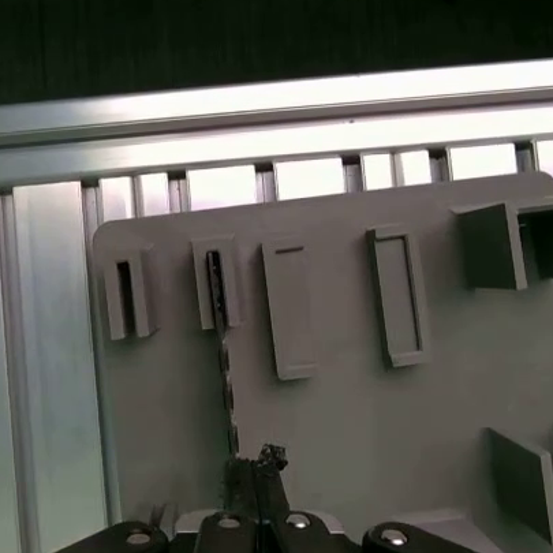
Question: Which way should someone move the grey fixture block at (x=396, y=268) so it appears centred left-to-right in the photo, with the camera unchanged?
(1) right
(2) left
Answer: 2

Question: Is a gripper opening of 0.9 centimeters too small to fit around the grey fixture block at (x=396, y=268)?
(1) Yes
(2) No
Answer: 1

